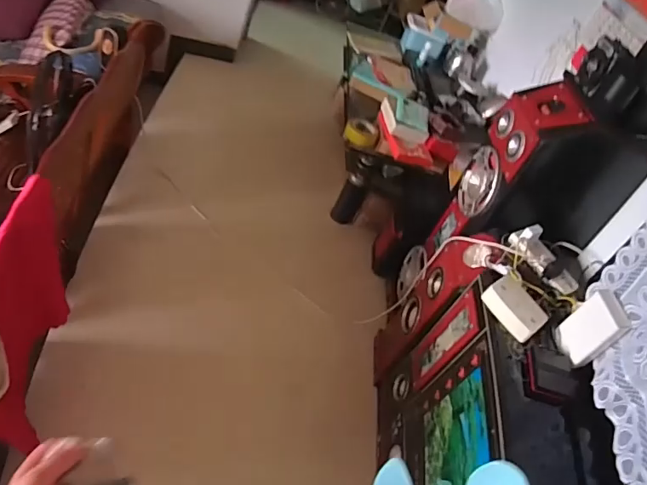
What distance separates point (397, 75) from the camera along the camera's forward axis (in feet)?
7.051

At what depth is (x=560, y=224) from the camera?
1.437 m

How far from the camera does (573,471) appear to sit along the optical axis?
1.003 meters

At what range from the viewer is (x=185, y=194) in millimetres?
1904

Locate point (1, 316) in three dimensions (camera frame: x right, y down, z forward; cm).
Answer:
(-62.4, 12.3, 87.2)

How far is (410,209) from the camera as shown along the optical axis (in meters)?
1.864

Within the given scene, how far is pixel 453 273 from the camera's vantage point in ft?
4.496

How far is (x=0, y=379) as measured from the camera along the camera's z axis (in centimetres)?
71.8

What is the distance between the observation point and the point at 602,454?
3.167 feet

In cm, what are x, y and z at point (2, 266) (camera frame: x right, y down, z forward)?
(-60.5, 2.5, 85.6)

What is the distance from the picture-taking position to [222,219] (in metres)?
1.885
